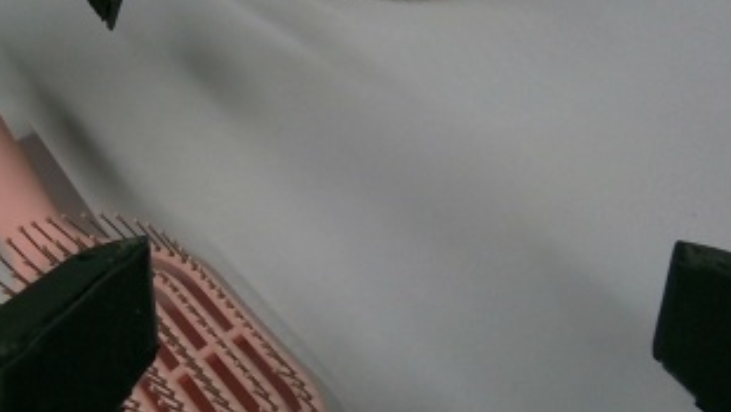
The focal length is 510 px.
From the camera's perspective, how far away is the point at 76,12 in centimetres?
29.3

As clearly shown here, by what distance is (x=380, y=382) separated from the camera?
6.00 inches

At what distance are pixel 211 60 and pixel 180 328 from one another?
0.147 meters

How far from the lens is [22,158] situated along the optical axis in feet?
0.647

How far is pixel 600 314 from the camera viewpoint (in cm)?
15.9

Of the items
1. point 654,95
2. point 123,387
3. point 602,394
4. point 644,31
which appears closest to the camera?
point 123,387

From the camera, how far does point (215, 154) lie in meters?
0.215

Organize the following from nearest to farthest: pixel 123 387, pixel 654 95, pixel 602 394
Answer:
pixel 123 387 → pixel 602 394 → pixel 654 95

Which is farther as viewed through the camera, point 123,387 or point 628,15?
point 628,15

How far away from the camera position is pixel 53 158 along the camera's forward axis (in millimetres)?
224

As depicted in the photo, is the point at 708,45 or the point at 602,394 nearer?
the point at 602,394

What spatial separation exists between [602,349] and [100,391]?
0.138 metres

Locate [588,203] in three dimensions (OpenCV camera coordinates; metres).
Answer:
(0.079, -0.001, 0.183)

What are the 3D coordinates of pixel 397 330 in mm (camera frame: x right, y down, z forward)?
(10, 40, 162)

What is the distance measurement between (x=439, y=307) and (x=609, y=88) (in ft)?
0.405

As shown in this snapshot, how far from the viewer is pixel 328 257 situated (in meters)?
0.180

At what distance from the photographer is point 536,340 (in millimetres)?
156

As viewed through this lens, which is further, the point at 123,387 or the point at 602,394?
the point at 602,394

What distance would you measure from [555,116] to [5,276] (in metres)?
0.223

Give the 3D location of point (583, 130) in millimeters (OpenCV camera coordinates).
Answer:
(86, -30, 204)

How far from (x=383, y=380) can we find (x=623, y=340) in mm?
73

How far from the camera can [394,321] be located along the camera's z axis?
0.537 feet

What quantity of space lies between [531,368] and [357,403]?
0.172 feet
